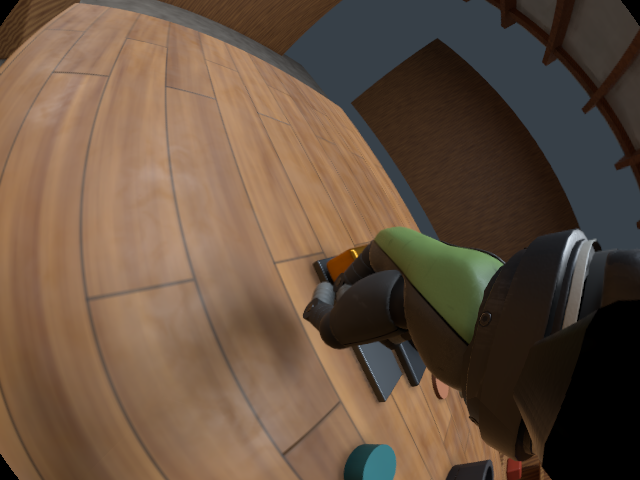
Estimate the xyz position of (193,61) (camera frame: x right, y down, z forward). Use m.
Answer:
(-0.215, -0.303, 0.269)

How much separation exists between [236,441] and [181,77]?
410 mm

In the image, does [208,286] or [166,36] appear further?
[166,36]

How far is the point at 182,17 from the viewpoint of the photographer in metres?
2.074

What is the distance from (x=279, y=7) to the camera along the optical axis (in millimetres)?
3179

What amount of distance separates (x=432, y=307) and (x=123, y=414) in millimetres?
160

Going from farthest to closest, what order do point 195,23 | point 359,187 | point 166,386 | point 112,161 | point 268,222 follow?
point 195,23 > point 359,187 > point 268,222 > point 112,161 > point 166,386

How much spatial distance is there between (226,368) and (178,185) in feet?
0.495

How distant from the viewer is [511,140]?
4.666 m

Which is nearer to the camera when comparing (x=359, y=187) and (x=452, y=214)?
(x=359, y=187)

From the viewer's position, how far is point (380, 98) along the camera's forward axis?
22.753ft

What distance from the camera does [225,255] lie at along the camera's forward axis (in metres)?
0.177

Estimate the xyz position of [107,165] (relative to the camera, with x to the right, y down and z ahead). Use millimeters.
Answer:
(-168, -59, 122)

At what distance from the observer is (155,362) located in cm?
10.0

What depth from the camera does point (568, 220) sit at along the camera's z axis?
3.825 meters

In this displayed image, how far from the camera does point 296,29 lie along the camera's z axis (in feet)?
12.859

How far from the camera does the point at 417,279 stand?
0.241 feet

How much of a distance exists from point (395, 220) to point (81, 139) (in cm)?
60.6

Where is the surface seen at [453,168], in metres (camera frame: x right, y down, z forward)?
(3.973, -2.128, 5.892)

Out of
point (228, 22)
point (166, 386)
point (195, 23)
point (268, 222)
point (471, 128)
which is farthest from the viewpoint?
point (471, 128)

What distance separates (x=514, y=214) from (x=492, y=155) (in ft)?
5.941

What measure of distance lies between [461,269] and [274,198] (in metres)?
0.226

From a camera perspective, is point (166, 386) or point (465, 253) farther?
point (166, 386)
